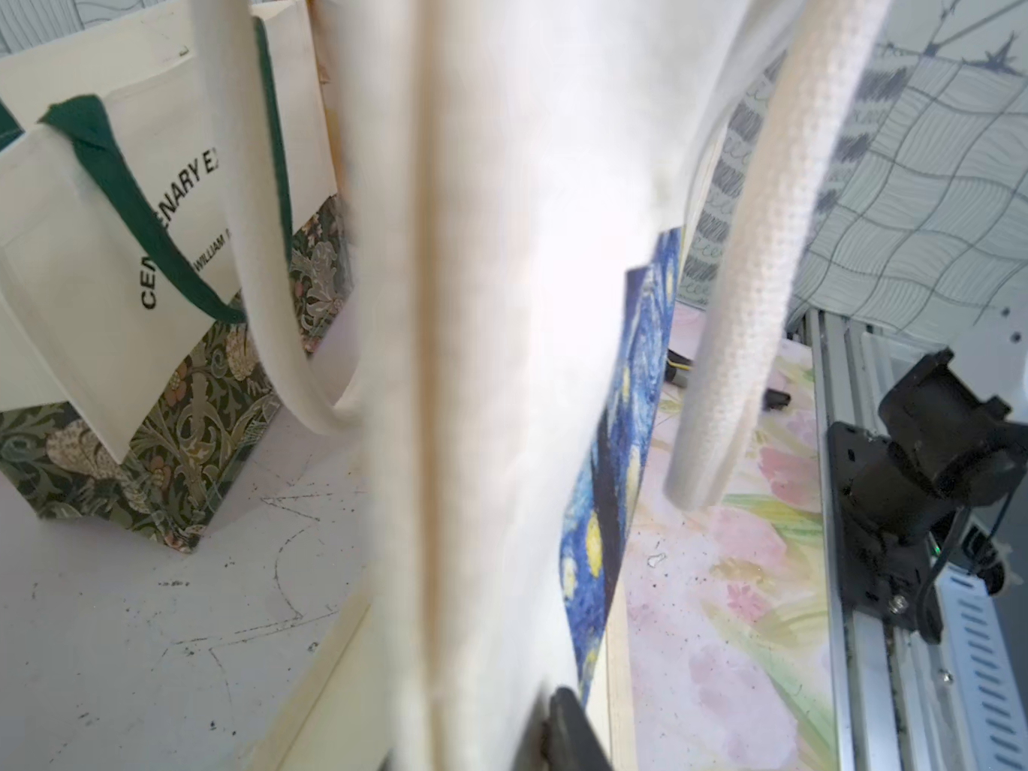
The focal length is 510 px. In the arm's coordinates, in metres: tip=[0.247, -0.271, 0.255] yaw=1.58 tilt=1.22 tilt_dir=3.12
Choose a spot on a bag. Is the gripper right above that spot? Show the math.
Bag: pixel (32, 247)
Spot straight below the gripper: (496, 719)
Gap right in the picture ≈ -0.204 m
Gap up in the picture ≈ 0.183 m
Picture right, in the arm's axes = (cos(yaw), sin(yaw)) = (cos(1.58), sin(1.58)) = (-0.009, 1.000)
Picture up, in the arm's axes = (-sin(yaw), cos(yaw)) = (-1.000, -0.009)
Move = gap right × picture right + gap up × picture up = -0.204 × (-0.009, 1.000) + 0.183 × (-1.000, -0.009) = (-0.181, -0.206) m
Target = tip + move = (0.247, -0.271) + (-0.181, -0.206) = (0.066, -0.477) m
Length of the move = √((-0.181)² + (-0.206)²) = 0.274 m
Lined up (within 0.02 m)? 0.274 ≥ 0.02, so no
